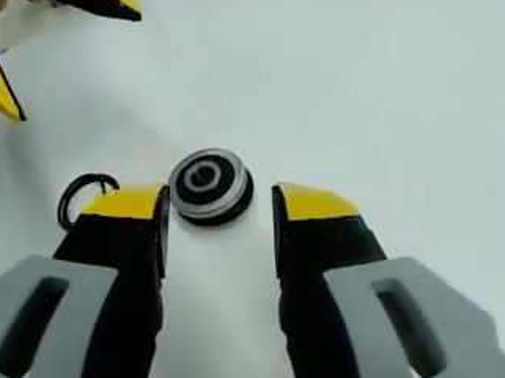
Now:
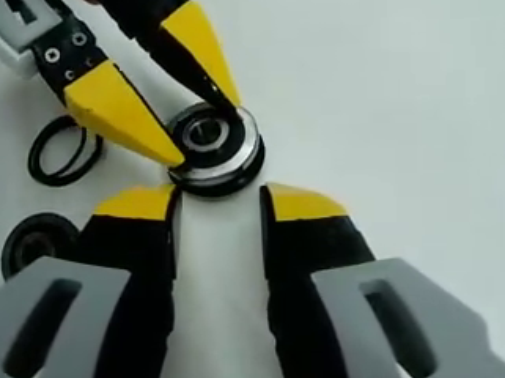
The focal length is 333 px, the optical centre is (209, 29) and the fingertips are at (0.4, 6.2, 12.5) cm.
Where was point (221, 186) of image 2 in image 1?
[219, 216]
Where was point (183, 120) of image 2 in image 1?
[184, 168]
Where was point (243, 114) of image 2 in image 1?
[230, 157]
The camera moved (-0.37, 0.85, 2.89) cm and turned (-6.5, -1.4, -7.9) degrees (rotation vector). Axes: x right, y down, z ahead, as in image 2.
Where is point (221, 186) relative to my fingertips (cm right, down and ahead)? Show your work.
Match in image 1: (219, 216)
Lens distortion: too large to triangulate
Estimated depth ≈ 11.8 cm
Right of the camera ≈ 0.4 cm
Down from the camera ≈ 6.0 cm
From the fingertips = (right, down, depth) - fingertips = (0.4, 6.0, 11.8) - (0.4, 6.2, 12.5) = (0.0, -0.2, -0.7) cm
Between the fingers? yes
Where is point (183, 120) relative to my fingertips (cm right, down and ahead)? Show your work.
Match in image 1: (184, 168)
Lens distortion: small
Corrected for the turn = (184, 168) rotated by (6.5, 1.4, 7.9) degrees = (177, 121)
Disparity in x = 177 - 183 = -6 px, too small to triangulate
Estimated depth ≈ 13.8 cm
Right of the camera = (x - centre x) × depth / focal length = (183 - 209) × 13.8 / 333 = -1.1 cm
Down from the camera = (y - centre y) × depth / focal length = (120 - 29) × 13.8 / 333 = 3.8 cm
From the fingertips = (right, down, depth) - fingertips = (-1.1, 3.8, 13.8) - (0.4, 6.2, 12.5) = (-1.5, -2.4, 1.3) cm
Between the fingers? no
